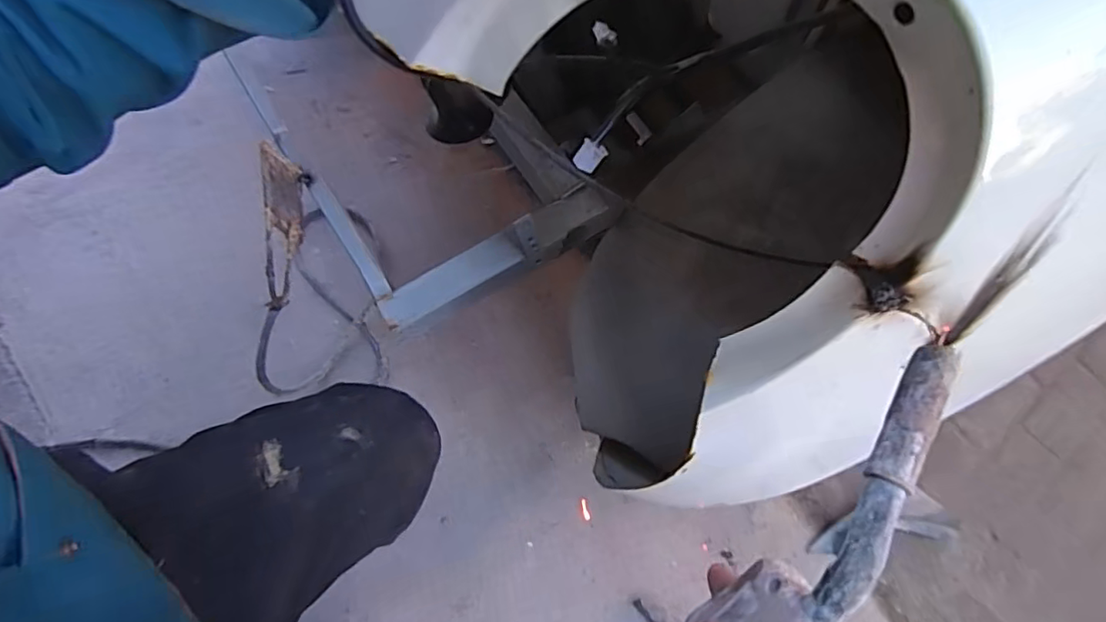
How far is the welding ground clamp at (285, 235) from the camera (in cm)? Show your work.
Endpoints: (270, 141), (278, 310)
True span ≈ 20.3 cm
Span in the image = √((278 - 270)² + (310 - 141)²) = 169 px
Focal length ≈ 580 px
Depth = focal length × true span / span in the image = 580 × 20.3 / 169 = 69.7 cm
